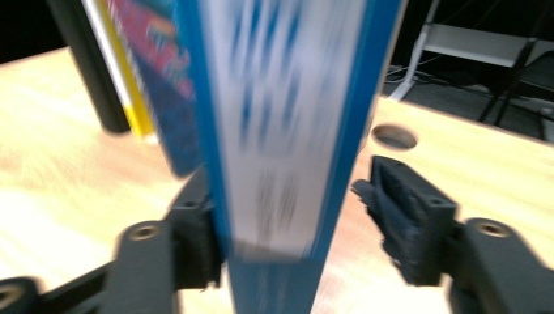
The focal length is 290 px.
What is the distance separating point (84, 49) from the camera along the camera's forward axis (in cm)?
24.6

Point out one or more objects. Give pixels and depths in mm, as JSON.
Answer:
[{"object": "blue book", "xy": [288, 131], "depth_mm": 62}]

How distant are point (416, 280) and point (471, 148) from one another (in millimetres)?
292

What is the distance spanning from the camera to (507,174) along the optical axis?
0.274 metres

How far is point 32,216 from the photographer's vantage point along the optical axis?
0.733ft

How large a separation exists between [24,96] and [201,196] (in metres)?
0.432

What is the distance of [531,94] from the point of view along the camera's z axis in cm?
102.3

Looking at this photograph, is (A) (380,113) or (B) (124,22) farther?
(A) (380,113)

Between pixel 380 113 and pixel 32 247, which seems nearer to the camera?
pixel 32 247

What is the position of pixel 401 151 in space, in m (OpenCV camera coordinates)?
(0.132, -0.006, 0.298)

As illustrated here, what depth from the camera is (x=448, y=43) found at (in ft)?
5.287

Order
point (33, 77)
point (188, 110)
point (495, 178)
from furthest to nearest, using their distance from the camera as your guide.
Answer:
point (33, 77) → point (495, 178) → point (188, 110)

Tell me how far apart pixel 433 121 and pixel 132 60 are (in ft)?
1.075

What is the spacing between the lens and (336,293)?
184mm

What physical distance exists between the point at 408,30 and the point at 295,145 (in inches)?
81.28

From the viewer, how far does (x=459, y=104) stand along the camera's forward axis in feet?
5.531

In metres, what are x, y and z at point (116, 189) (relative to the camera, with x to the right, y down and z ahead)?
(-0.140, 0.028, 0.248)

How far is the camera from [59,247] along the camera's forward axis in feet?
0.667
